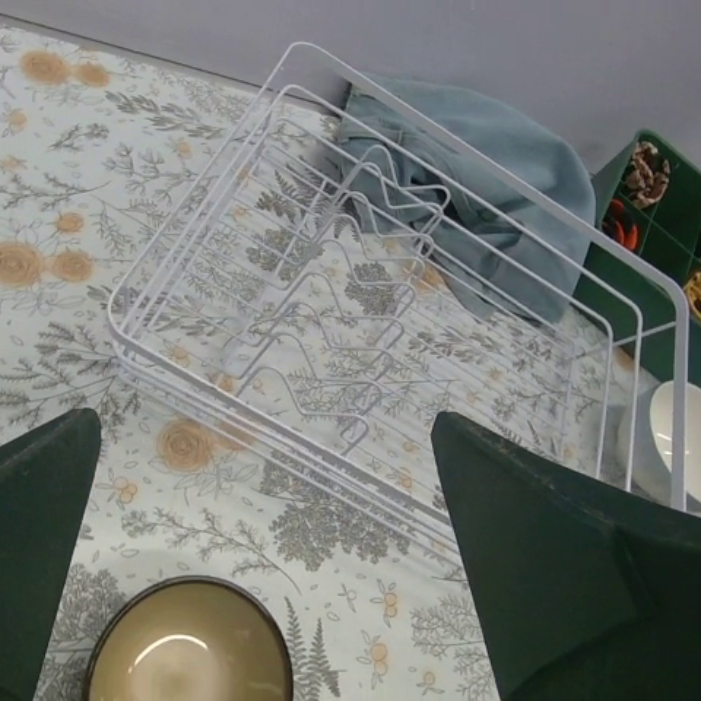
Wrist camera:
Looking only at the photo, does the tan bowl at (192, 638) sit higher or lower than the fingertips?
The tan bowl at (192, 638) is lower in the photo.
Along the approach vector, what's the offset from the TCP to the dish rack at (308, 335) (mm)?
I'd say 240 mm.
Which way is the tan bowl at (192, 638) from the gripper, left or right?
Pretty sure it's left.
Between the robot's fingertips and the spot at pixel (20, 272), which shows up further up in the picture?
In the picture, the spot at pixel (20, 272) appears further up.
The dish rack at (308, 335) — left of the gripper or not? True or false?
false
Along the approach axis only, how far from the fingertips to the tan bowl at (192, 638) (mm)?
Around 7 mm to go.
